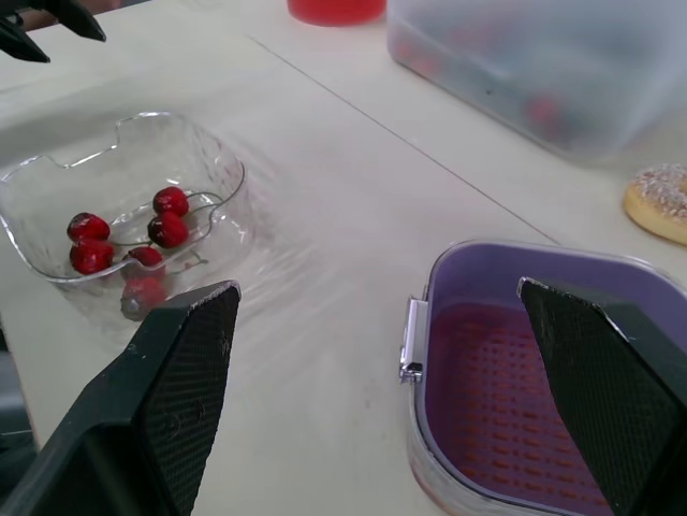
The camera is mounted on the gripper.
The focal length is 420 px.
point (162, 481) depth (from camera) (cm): 6.1
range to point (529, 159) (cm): 42.5
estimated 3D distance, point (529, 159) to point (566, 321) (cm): 38.7
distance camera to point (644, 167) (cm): 41.0
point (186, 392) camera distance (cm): 6.8
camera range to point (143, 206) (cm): 38.6
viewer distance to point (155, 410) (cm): 5.9
